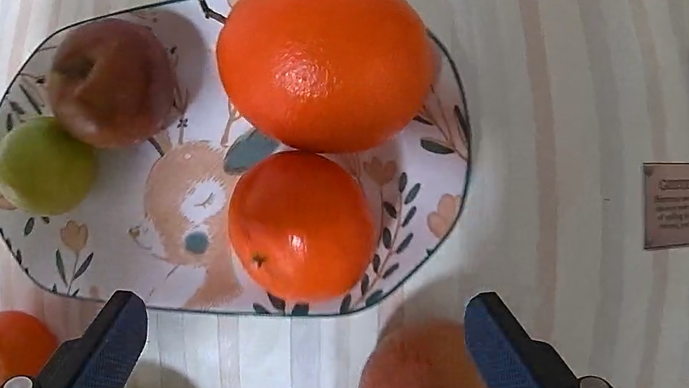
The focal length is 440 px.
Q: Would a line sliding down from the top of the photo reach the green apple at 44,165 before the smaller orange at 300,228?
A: yes
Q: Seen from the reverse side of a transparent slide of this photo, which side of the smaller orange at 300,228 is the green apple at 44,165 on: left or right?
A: right
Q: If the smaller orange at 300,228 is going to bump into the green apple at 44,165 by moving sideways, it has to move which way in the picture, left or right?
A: left
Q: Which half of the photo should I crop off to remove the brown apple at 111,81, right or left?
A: left
